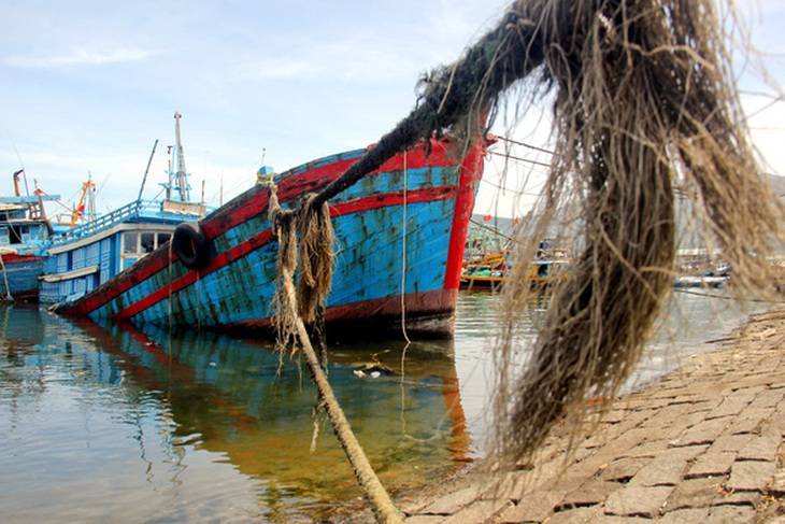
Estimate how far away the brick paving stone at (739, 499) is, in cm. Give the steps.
Opposite edges: (714, 500), (760, 501)
True size ~ 22.1 cm
Size in the image = sqrt((760 - 714)**2 + (501 - 500)**2) = 46 px
Focal length ~ 600 px
Depth = focal length * true size / size in the image = 600 * 22.1 / 46 = 288.3 cm
